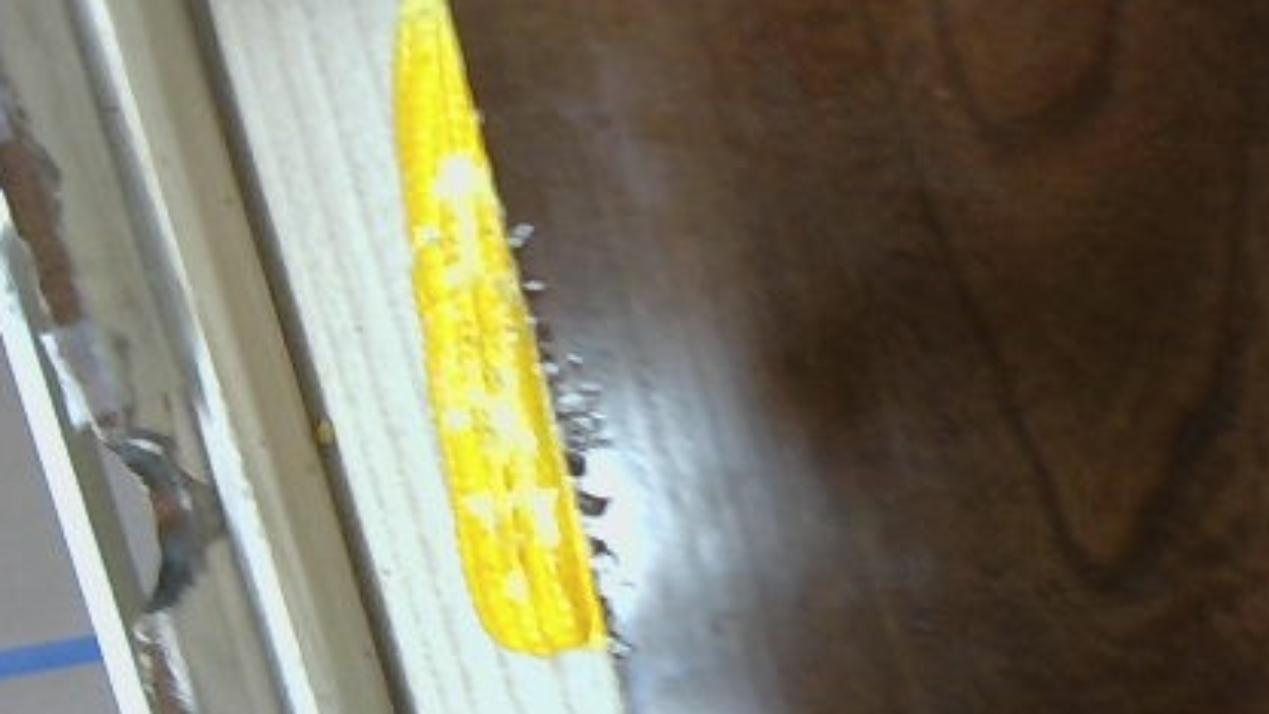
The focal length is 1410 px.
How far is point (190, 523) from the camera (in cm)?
32.9
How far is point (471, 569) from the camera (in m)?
0.332
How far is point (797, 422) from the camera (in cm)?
27.9
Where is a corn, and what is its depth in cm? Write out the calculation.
Position in the image: (520, 538)
Endpoints: (396, 38), (550, 653)
Size in the image = √((550 - 396)² + (653 - 38)²) = 634 px
Actual size ≈ 14.5 cm
Depth = focal length · actual size / size in the image = 1410 · 14.5 / 634 = 32.2 cm
